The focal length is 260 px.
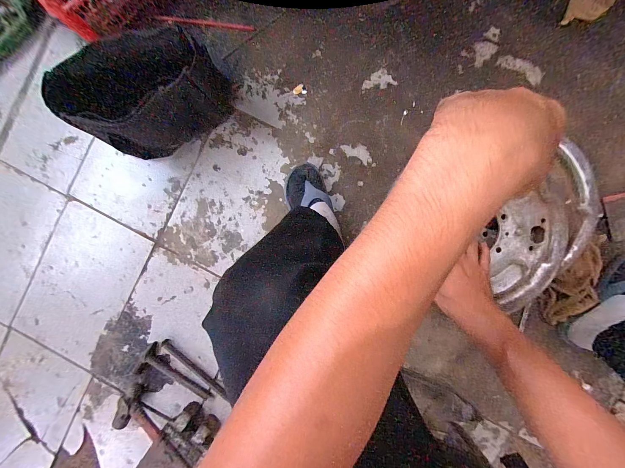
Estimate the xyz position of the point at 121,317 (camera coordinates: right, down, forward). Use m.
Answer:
(-0.508, 0.223, 0.704)

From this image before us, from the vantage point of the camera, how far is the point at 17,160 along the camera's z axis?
27.42 inches

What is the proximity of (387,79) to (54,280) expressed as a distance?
102.2 centimetres

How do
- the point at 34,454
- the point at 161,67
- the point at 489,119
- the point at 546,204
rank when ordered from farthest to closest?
1. the point at 34,454
2. the point at 161,67
3. the point at 546,204
4. the point at 489,119

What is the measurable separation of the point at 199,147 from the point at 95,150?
27.0 centimetres

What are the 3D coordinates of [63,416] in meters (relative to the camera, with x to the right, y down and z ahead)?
(-0.676, 0.496, 0.715)

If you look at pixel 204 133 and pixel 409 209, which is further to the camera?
pixel 204 133

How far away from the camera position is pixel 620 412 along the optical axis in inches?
24.65

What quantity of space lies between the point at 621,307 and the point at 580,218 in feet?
0.94

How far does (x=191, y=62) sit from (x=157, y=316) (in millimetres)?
664

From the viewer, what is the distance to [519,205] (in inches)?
17.84

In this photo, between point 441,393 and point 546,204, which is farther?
point 441,393

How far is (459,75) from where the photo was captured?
635 millimetres

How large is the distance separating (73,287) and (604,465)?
1.03 metres

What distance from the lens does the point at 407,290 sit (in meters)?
0.12

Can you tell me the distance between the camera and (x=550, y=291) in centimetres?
60.8

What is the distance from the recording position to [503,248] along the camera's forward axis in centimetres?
45.5

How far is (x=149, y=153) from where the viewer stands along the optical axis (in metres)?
0.67

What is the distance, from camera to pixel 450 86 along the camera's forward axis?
639 mm

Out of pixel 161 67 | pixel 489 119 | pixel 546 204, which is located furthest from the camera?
pixel 161 67

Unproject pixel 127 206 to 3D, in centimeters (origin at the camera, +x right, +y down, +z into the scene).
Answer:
(-49.6, -7.3, 70.5)

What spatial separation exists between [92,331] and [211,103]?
68.1cm

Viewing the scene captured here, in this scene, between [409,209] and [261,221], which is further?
[261,221]
